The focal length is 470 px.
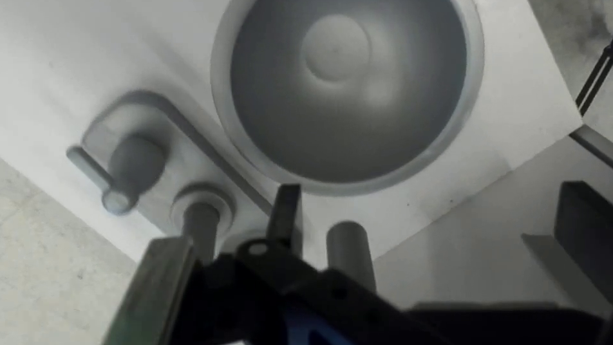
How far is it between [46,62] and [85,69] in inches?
0.88

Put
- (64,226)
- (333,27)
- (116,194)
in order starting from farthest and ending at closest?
1. (64,226)
2. (333,27)
3. (116,194)

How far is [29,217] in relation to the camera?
1.139 meters

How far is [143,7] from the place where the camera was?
295 mm

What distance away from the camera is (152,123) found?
29.2cm

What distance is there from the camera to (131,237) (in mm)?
362

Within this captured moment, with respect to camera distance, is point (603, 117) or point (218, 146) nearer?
point (218, 146)

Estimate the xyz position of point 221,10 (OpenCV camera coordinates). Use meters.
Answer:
(-0.053, -0.101, 0.297)

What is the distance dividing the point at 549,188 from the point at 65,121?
1.071ft

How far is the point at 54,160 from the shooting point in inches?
13.00

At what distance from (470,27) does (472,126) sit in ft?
0.248

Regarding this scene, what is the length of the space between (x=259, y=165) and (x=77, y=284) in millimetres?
1106

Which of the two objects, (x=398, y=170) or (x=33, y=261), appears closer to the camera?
(x=398, y=170)

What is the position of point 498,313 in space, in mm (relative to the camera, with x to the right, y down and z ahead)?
(38, 28, 93)

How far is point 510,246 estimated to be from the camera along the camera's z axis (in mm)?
299

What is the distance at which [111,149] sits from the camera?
296mm

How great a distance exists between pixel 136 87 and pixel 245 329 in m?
0.234

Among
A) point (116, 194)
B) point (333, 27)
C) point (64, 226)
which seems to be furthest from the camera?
point (64, 226)

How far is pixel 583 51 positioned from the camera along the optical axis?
105.0 cm

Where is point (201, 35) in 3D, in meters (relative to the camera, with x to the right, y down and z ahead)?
(-0.066, -0.087, 0.302)

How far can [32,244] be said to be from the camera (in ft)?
3.856

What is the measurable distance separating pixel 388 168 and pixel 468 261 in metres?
0.084

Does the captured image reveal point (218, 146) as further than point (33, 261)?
No
